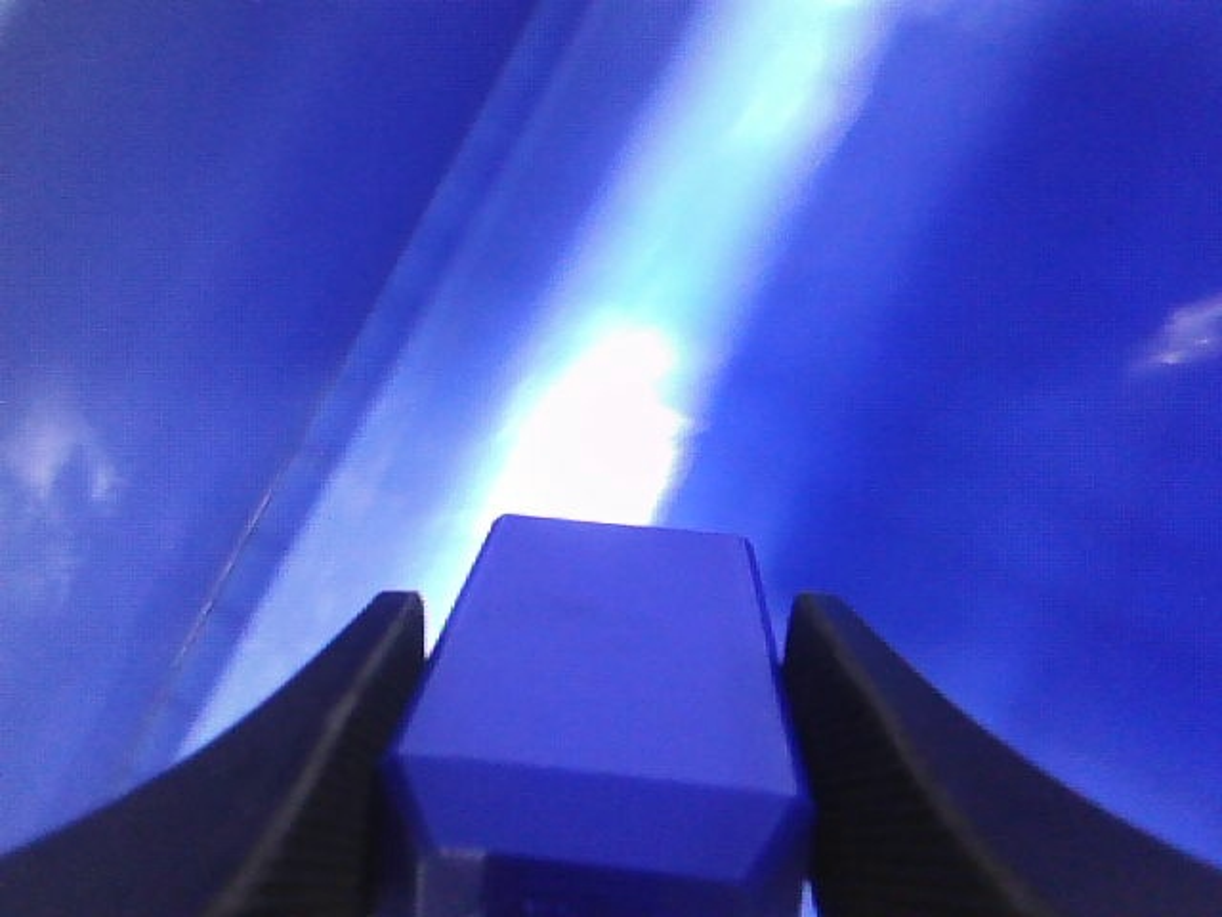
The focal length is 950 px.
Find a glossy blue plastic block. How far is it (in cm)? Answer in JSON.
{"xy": [596, 765], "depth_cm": 8.8}
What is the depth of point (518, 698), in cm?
10.0
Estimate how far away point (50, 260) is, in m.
0.22
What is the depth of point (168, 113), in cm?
23.1
